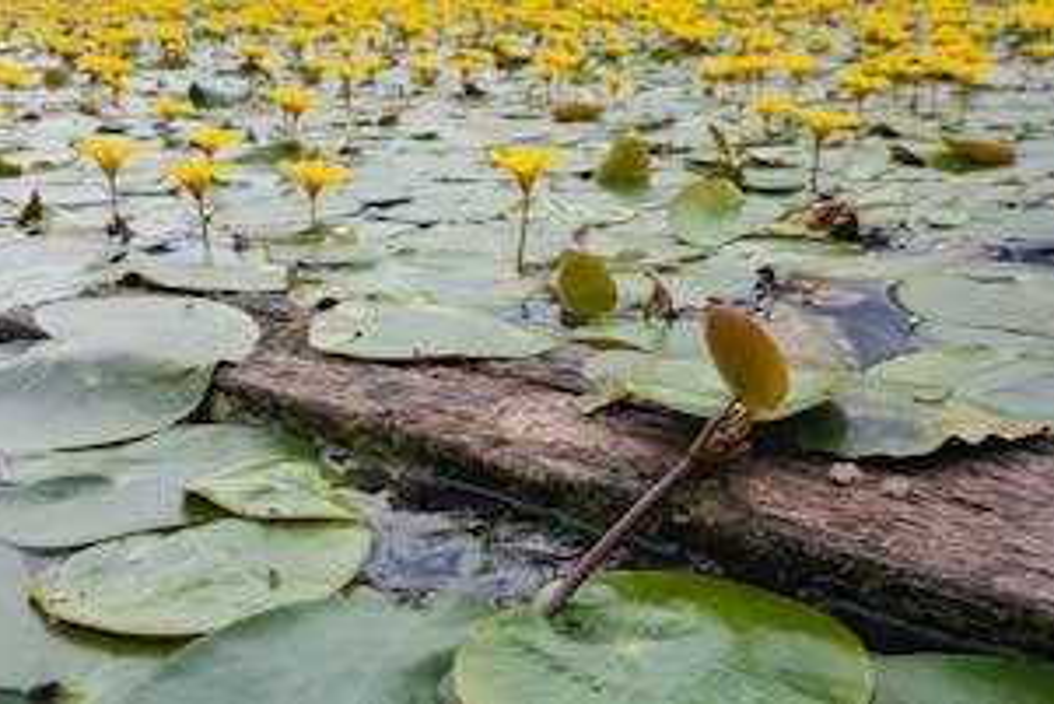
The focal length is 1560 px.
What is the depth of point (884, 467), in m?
0.348
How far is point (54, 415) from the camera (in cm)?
40.1
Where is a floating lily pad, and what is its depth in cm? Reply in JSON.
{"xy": [43, 397], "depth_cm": 40.9}
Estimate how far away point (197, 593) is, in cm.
31.5
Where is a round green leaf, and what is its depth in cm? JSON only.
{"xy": [201, 576], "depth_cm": 32.1}
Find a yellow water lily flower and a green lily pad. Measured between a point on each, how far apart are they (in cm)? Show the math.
Yellow water lily flower: at (527, 183), depth ≈ 53.7 cm
Green lily pad: at (968, 404), depth ≈ 39.1 cm
Offset in the image plane ≈ 13.6 cm
Depth offset = 53.7 − 39.1 = 14.6 cm
Distance = √(offset in the image plane² + depth offset²) = √(13.6² + 14.6²) = 20.0 cm
